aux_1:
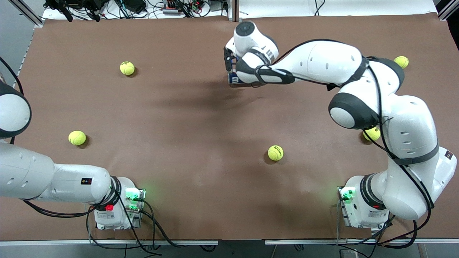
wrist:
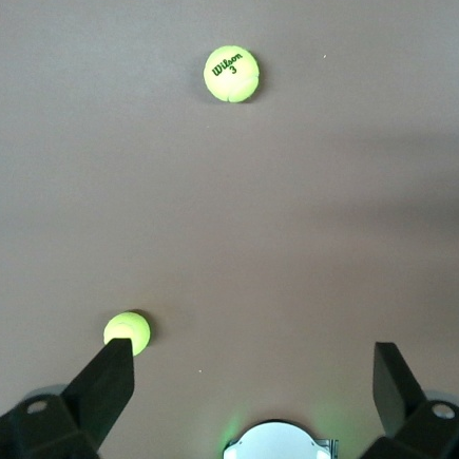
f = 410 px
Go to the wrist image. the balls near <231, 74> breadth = 7.0 centimeters
